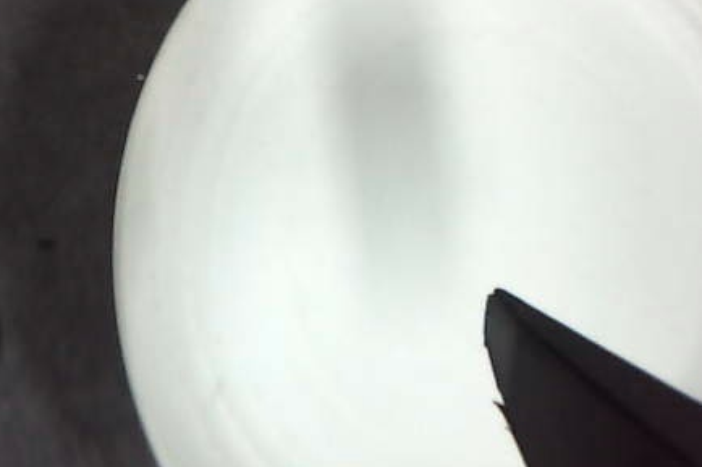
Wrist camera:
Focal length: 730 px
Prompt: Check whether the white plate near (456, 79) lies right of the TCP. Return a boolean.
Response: True

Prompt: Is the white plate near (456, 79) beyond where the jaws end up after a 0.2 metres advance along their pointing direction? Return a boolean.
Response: False

